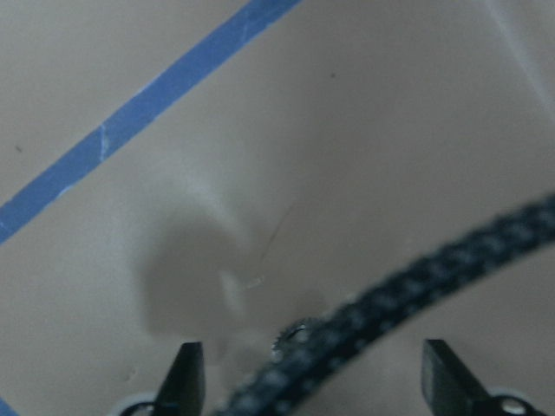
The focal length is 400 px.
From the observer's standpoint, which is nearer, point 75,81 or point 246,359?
point 75,81

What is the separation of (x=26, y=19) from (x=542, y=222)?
7.62 inches

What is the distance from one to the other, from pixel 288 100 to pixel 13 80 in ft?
0.302

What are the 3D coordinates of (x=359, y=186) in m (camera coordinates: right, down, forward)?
(0.029, -0.008, 0.145)

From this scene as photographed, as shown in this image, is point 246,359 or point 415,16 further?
point 246,359

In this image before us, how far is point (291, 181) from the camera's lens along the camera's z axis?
144 mm

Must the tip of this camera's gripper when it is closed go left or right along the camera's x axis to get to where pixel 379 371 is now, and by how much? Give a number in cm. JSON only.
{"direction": "right", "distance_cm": 2.7}

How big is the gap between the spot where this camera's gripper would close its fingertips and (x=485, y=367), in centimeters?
7.0

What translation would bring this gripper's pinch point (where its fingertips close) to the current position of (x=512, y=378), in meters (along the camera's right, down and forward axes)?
(0.082, 0.011, 0.002)

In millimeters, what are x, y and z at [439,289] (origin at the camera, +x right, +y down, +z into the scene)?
(61, 30, 153)

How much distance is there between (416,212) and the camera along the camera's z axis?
0.148 metres

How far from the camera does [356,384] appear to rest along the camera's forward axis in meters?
0.160

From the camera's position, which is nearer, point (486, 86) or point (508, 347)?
point (486, 86)

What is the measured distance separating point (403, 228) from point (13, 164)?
0.140 metres

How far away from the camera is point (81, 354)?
153mm

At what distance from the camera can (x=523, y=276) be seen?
0.154 metres

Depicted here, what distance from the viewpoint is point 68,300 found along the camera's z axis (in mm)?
149

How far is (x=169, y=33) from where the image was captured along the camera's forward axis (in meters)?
0.133

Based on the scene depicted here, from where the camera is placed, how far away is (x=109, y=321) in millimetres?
151

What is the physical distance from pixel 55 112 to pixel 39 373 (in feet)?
0.326

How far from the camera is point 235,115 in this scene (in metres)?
0.139

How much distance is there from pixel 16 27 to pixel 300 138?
10.0cm

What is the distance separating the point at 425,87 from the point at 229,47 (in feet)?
0.224

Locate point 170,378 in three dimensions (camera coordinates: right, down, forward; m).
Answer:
(-0.033, 0.052, 0.123)
